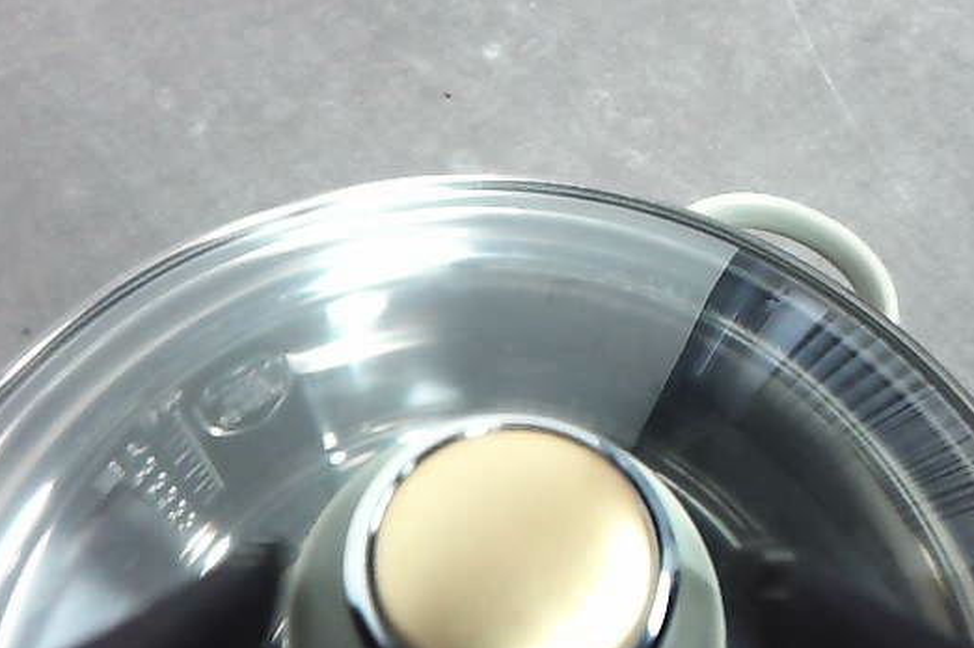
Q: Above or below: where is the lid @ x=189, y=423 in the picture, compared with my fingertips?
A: above
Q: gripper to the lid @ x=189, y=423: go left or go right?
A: left
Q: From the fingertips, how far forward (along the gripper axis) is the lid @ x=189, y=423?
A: 0.074 m
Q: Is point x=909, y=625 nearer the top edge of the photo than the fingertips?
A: no
